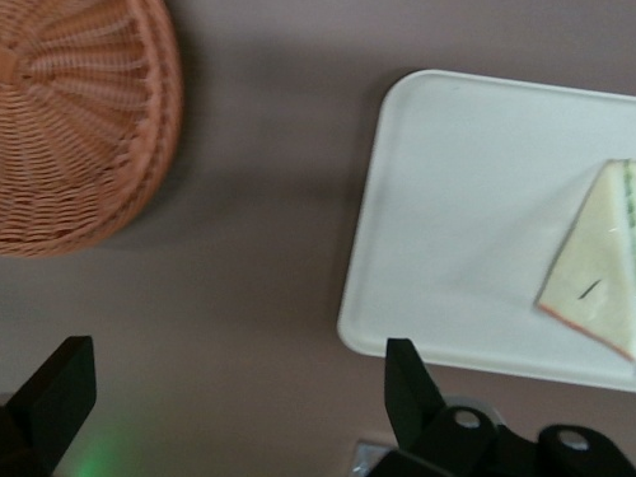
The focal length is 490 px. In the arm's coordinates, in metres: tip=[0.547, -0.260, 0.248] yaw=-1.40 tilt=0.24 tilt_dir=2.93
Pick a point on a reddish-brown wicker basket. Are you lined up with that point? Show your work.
Reddish-brown wicker basket: pixel (10, 62)
Spot straight below the gripper: (290, 133)
Error right in the image ≈ -0.210 m
Error up in the image ≈ 0.058 m
Image right, in the arm's axes = (cos(yaw), sin(yaw)) = (cos(-1.40), sin(-1.40)) = (0.170, -0.985)
Image up, in the arm's axes = (-sin(yaw), cos(yaw)) = (0.985, 0.170)
Move = error right × image right + error up × image up = -0.210 × (0.170, -0.985) + 0.058 × (0.985, 0.170) = (0.021, 0.217) m
Goal = tip + move = (0.547, -0.260) + (0.021, 0.217) = (0.568, -0.043) m
Distance to move = √(0.021² + 0.217²) = 0.218 m
Lined up (within 0.02 m)? 0.218 ≥ 0.02, so no
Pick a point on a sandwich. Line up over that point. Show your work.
Sandwich: pixel (621, 262)
Spot straight below the gripper: (290, 133)
Error right in the image ≈ 0.243 m
Error up in the image ≈ -0.080 m
Image right, in the arm's axes = (cos(yaw), sin(yaw)) = (cos(-1.40), sin(-1.40)) = (0.170, -0.985)
Image up, in the arm's axes = (-sin(yaw), cos(yaw)) = (0.985, 0.170)
Move = error right × image right + error up × image up = 0.243 × (0.170, -0.985) + (-0.080) × (0.985, 0.170) = (-0.037, -0.253) m
Goal = tip + move = (0.547, -0.260) + (-0.037, -0.253) = (0.510, -0.513) m
Distance to move = √((-0.037)² + (-0.253)²) = 0.256 m
Lined up already (within 0.02 m)? 0.256 ≥ 0.02, so no
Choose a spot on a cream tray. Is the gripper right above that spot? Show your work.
Cream tray: pixel (456, 205)
Spot straight below the gripper: (290, 133)
Error right in the image ≈ 0.135 m
Error up in the image ≈ -0.061 m
Image right, in the arm's axes = (cos(yaw), sin(yaw)) = (cos(-1.40), sin(-1.40)) = (0.170, -0.985)
Image up, in the arm's axes = (-sin(yaw), cos(yaw)) = (0.985, 0.170)
Move = error right × image right + error up × image up = 0.135 × (0.170, -0.985) + (-0.061) × (0.985, 0.170) = (-0.037, -0.143) m
Goal = tip + move = (0.547, -0.260) + (-0.037, -0.143) = (0.510, -0.403) m
Distance to move = √((-0.037)² + (-0.143)²) = 0.148 m
Lined up (within 0.02 m)? 0.148 ≥ 0.02, so no
